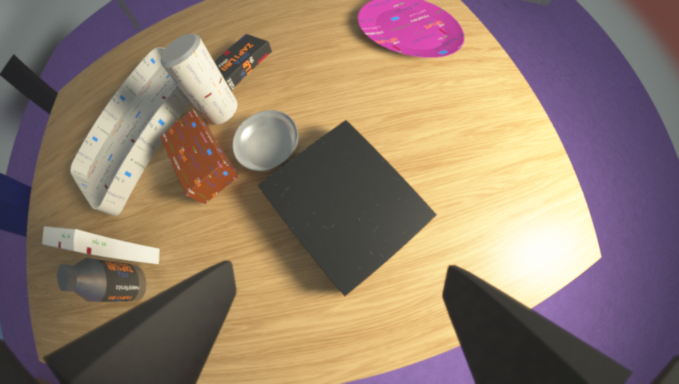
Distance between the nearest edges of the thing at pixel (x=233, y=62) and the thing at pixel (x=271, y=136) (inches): 3
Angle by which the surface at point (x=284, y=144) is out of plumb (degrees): 90
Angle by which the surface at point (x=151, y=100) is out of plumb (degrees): 90
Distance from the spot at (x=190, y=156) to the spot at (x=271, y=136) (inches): 4
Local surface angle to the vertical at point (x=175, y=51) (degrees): 90
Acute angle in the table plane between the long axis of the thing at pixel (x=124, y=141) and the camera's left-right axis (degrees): 61
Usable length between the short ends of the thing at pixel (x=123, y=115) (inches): 11
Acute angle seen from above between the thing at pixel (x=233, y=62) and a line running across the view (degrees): 55
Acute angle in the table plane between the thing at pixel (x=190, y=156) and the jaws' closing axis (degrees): 50
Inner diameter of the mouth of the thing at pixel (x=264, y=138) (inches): 3
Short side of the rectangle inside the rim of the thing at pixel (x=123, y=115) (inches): 6
